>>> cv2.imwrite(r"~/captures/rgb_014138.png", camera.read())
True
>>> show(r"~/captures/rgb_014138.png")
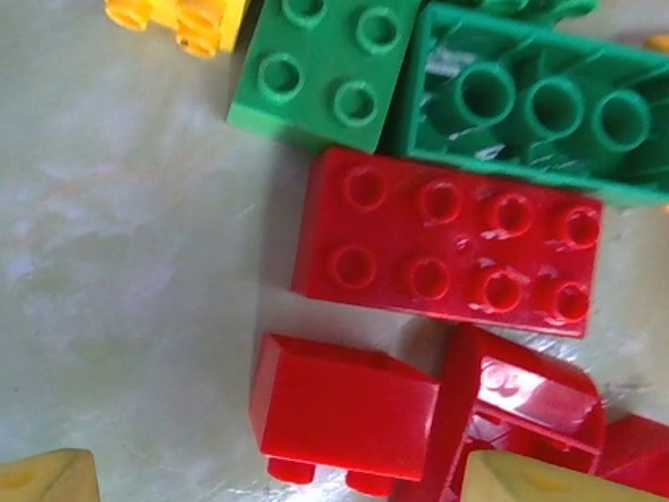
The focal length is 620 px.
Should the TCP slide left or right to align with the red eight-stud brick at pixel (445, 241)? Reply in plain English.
My answer: right.
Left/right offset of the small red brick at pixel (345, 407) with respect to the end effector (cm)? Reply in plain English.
1.3 centimetres right, more or less.
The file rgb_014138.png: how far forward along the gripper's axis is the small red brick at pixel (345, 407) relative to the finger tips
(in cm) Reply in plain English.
Around 2.3 centimetres to go.
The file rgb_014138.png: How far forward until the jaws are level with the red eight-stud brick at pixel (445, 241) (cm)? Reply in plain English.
The red eight-stud brick at pixel (445, 241) is 4.6 centimetres ahead.
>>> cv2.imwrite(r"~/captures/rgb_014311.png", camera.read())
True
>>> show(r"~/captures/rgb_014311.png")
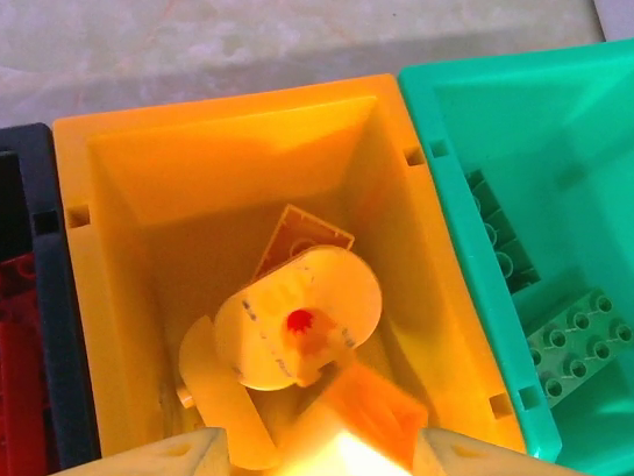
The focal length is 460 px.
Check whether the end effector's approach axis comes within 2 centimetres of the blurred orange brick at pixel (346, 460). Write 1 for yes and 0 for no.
0
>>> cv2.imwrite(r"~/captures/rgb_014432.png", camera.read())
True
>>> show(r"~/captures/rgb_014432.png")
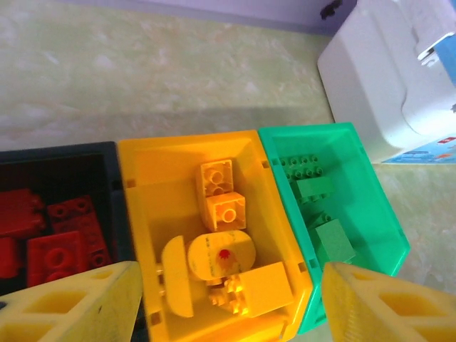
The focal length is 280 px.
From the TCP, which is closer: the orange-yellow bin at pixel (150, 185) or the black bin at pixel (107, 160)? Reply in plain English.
The closer one is the black bin.
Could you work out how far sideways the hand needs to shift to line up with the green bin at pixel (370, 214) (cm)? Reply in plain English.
Probably 14.4 centimetres right.
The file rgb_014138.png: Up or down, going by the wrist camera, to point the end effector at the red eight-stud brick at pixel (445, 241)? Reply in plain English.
Nudge it up.
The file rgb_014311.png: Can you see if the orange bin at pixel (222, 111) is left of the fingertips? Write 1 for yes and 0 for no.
1
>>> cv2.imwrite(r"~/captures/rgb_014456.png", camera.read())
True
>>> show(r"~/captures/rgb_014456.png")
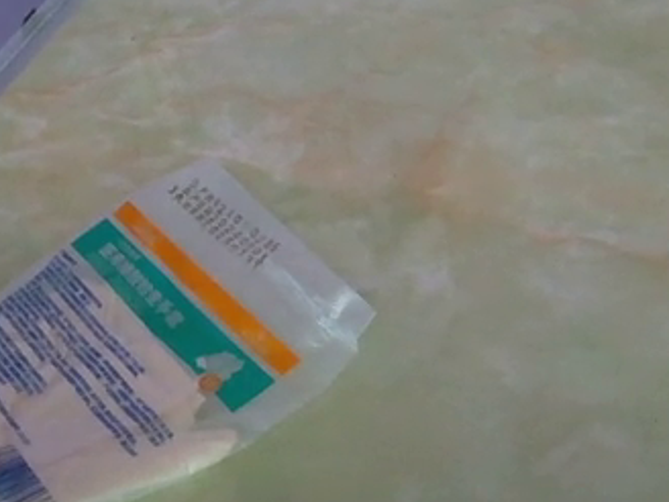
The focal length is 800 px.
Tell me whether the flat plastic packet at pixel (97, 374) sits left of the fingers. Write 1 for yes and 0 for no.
1
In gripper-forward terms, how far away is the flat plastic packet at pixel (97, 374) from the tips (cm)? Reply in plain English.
Something like 9.2 centimetres.
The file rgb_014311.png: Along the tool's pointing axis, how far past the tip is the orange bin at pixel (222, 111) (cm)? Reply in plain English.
Roughly 9.5 centimetres.
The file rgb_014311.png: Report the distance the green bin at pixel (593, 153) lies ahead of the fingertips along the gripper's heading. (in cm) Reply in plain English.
Around 16.1 centimetres forward.
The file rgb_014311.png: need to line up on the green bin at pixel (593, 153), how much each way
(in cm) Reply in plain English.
13.4 centimetres right and 1.7 centimetres up, then it's aligned.
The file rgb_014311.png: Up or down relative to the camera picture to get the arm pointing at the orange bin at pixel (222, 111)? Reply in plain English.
Move up in the image.
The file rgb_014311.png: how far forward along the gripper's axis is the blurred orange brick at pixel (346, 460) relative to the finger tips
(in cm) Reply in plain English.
The blurred orange brick at pixel (346, 460): 2.5 centimetres.
